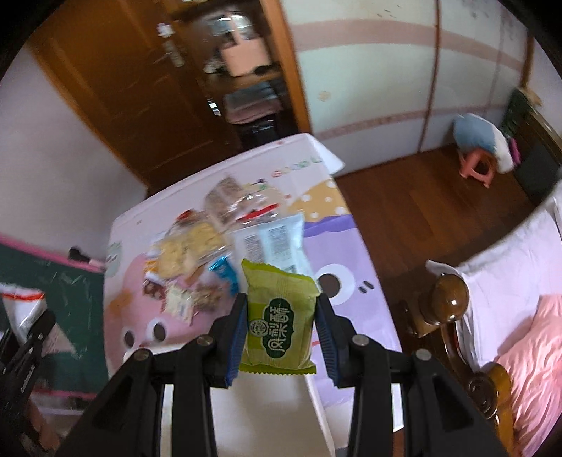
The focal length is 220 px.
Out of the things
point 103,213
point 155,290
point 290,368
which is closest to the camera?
point 290,368

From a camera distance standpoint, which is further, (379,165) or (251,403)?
(379,165)

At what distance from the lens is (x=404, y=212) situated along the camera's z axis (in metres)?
1.057

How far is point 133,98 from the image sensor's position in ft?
3.077

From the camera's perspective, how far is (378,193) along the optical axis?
1.150m

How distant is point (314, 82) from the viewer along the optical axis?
711mm

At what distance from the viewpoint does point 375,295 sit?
300 mm

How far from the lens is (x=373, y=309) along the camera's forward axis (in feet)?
0.955

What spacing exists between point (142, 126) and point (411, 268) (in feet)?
5.992

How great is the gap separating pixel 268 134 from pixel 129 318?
1.066 metres

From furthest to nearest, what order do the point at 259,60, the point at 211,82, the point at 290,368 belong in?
the point at 211,82 > the point at 259,60 > the point at 290,368

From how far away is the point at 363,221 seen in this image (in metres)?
1.097

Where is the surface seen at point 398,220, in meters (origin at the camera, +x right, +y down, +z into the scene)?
(0.630, -0.052, 1.048)

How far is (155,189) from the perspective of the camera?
1.622 m

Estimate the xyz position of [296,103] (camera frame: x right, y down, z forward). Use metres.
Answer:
(0.062, -0.499, 0.764)

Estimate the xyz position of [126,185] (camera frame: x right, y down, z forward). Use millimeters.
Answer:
(-1165, -348, 1317)

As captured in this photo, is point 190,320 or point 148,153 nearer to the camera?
point 190,320

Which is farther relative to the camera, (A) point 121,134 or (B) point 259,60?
(A) point 121,134

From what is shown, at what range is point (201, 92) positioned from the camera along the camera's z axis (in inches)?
43.00

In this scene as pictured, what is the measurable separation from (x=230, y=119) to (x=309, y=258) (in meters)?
0.947

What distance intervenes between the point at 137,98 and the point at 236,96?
0.648 meters

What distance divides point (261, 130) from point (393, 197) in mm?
823

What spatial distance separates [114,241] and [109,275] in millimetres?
112
